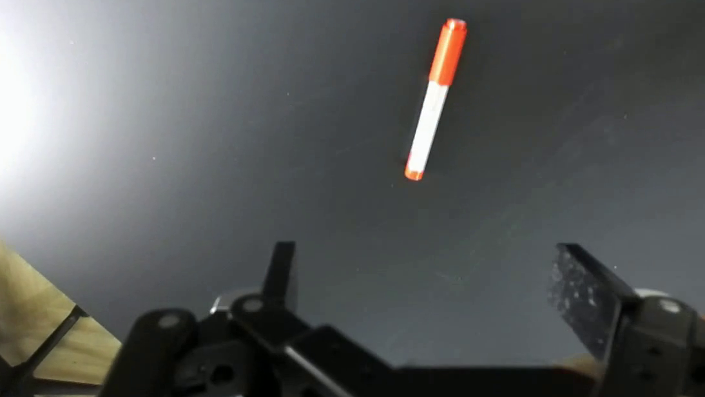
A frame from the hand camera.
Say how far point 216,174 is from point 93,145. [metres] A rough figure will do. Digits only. 0.11
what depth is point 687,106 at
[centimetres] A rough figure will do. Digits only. 42
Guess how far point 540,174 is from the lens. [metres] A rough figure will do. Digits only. 0.45
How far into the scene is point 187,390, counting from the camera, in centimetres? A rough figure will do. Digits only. 11
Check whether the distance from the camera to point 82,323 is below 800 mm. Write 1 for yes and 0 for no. 0
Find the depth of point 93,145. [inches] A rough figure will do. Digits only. 17
